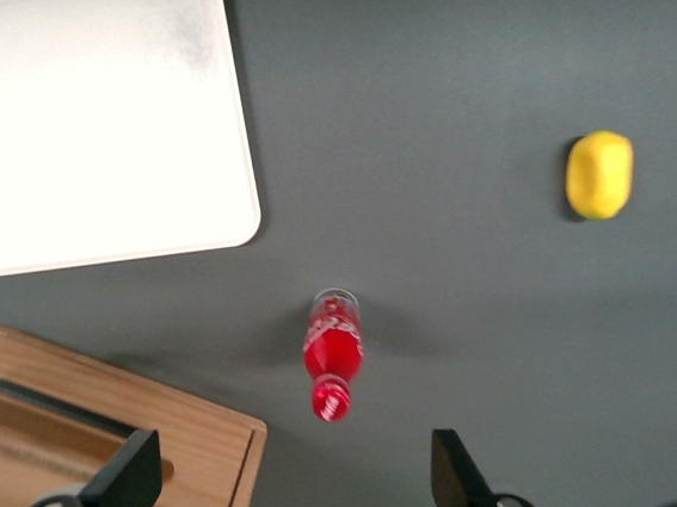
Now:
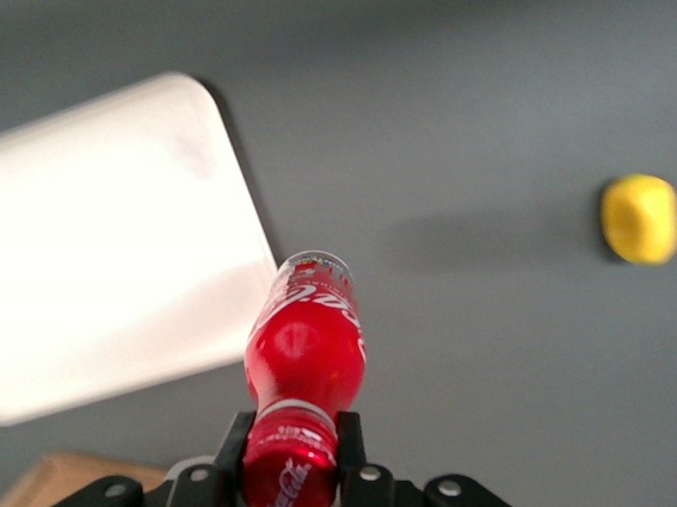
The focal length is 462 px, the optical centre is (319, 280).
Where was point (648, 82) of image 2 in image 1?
[625, 48]
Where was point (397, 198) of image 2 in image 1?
[378, 118]
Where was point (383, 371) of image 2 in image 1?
[338, 292]
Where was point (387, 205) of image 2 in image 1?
[368, 123]
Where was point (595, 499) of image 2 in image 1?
[518, 457]
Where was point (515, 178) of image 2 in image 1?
[491, 118]
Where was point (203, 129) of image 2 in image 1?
[205, 13]
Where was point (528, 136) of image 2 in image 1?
[509, 79]
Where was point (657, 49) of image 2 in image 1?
[637, 17]
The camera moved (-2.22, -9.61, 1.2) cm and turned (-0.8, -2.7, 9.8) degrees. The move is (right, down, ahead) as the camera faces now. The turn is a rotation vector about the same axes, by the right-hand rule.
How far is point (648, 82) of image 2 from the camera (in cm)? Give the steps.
Same point in image 1: (625, 48)
Lens distortion: small
With the camera's turn undone = (625, 48) rotated by (0.8, 2.7, -9.8) degrees = (613, -20)
Disparity in y = -20 - 82 = -102 px
Pixels from centre = -20 - 280 = -300 px
Depth = (focal length * move down - pixels from centre * move ahead) / disparity = (462 * (-9.61) - (-300) * 1.2) / (-102) = (-4439.82 - (-360)) / (-102) = -4079.82 / (-102) = 40.0 cm
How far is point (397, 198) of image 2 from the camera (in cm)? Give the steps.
Same point in image 1: (378, 118)
Lens distortion: small
With the camera's turn undone = (378, 118) rotated by (0.8, 2.7, -9.8) degrees = (371, 100)
Disparity in y = 100 - 198 = -98 px
Pixels from centre = 100 - 280 = -180 px
Depth = (focal length * move down - pixels from centre * move ahead) / disparity = (462 * (-9.61) - (-180) * 1.2) / (-98) = (-4439.82 - (-216)) / (-98) = -4223.82 / (-98) = 43.1 cm
